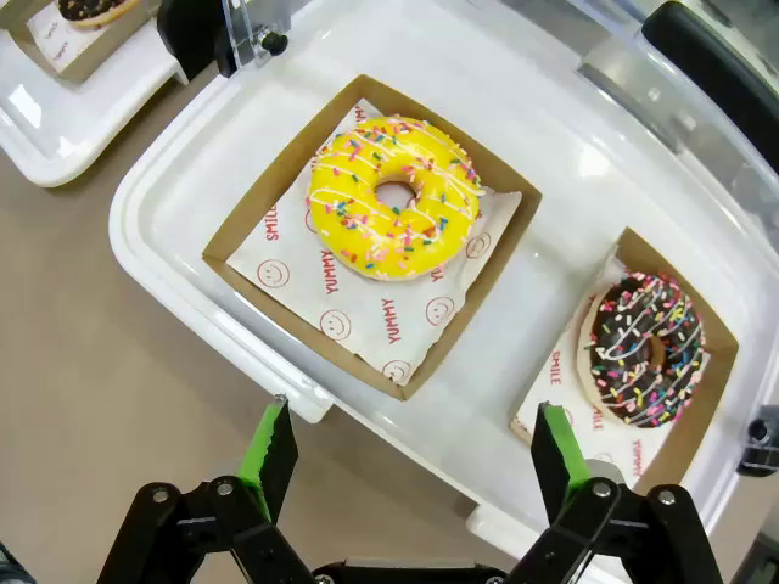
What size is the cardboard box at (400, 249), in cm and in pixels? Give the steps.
Actual size ≈ 13.7 cm
Opposite edges: (275, 159), (478, 306)
Size in pixels = √((478 - 275)² + (306 - 159)²) = 251 px
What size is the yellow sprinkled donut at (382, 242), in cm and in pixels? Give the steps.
Actual size ≈ 9.1 cm
Opposite edges: (320, 234), (469, 160)
Size in pixels = √((469 - 320)² + (234 - 160)²) = 166 px
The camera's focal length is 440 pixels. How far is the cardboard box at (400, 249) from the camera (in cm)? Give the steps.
Depth = focal length × actual size / size in pixels = 440 × 13.7 / 251 = 24.0 cm
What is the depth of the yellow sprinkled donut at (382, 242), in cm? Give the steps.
Depth = focal length × actual size / size in pixels = 440 × 9.1 / 166 = 24.1 cm
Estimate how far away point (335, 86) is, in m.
0.264
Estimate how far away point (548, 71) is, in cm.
28.6
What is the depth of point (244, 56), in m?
0.225
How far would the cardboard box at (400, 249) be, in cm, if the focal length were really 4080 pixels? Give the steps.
Depth = focal length × actual size / size in pixels = 4080 × 13.7 / 251 = 222.7 cm
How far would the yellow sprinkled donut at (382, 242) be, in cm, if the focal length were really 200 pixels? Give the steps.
Depth = focal length × actual size / size in pixels = 200 × 9.1 / 166 = 11.0 cm
